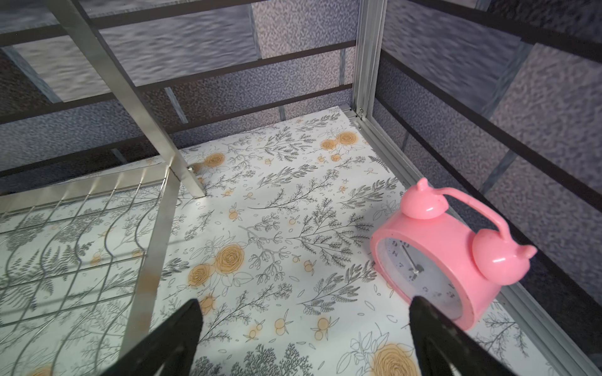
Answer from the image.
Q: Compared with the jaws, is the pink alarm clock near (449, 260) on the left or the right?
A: right
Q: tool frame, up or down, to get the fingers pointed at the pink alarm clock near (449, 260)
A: down
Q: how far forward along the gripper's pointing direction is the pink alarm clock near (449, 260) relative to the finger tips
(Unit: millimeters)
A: 58 mm
